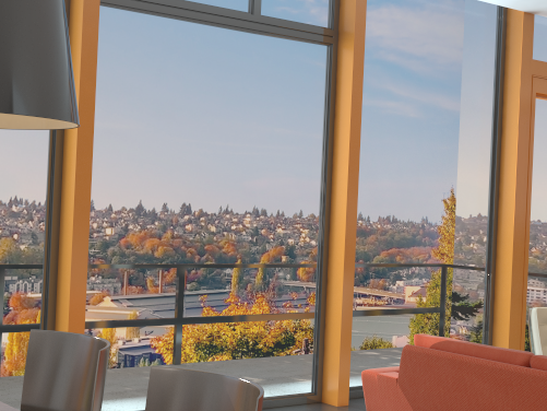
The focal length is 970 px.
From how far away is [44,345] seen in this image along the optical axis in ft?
10.8

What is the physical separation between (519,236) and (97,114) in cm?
407

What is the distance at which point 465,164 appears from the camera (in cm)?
818

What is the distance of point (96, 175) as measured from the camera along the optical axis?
592cm

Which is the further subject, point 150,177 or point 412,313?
point 412,313

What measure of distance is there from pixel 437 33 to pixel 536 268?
7.59 feet

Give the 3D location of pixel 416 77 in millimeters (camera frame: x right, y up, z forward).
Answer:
(1127, 1017, 7767)

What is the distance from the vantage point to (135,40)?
6077mm

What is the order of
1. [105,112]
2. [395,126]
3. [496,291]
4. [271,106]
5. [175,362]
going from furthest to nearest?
[496,291], [395,126], [271,106], [175,362], [105,112]

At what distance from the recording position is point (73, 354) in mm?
3251

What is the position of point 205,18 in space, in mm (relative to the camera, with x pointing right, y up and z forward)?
(-449, 1240, 6385)

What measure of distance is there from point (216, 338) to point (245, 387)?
4.03m

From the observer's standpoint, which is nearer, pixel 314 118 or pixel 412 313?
pixel 314 118

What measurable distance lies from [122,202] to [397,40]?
2775 mm

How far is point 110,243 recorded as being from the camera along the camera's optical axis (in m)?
6.01

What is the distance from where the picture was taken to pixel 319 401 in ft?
23.5

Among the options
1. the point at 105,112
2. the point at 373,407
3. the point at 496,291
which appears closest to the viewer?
the point at 373,407

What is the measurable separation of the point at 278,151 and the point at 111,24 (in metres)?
1.57

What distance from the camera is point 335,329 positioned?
7.09 m

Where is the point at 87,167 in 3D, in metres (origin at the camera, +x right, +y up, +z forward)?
(-1.10, 0.22, 5.67)

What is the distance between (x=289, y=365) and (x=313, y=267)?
2.40 ft

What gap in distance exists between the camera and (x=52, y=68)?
2.11 meters

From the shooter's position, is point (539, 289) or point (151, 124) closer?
point (151, 124)
